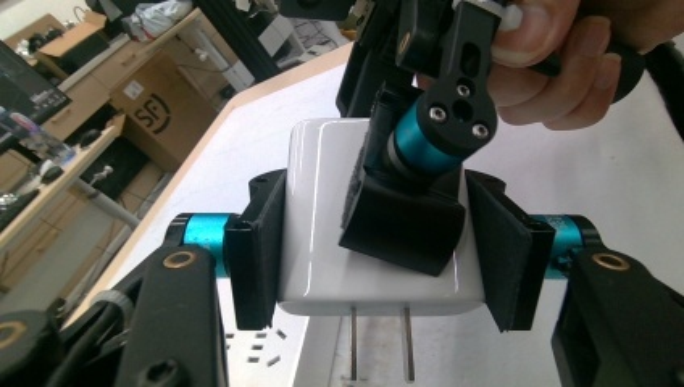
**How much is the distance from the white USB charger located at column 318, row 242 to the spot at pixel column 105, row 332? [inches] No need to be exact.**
approximately 2in

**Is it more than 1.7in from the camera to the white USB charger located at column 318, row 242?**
yep

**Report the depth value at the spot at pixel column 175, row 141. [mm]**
approximately 2362mm

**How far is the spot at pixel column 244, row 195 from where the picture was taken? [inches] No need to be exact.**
approximately 15in

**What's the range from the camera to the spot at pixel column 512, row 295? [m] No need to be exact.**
approximately 0.07m

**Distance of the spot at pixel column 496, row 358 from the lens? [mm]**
approximately 154mm

